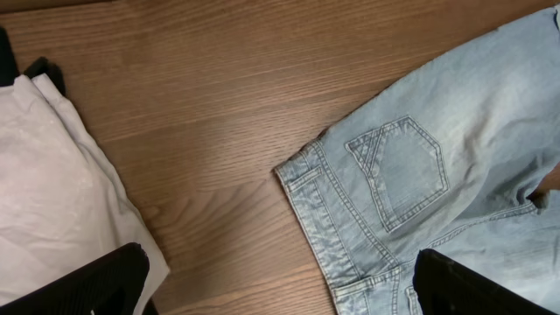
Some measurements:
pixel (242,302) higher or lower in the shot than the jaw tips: lower
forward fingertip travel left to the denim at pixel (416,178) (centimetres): 27.5
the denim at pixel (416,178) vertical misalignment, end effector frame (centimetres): 12.8 down
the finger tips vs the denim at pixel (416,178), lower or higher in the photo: lower
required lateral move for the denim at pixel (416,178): right
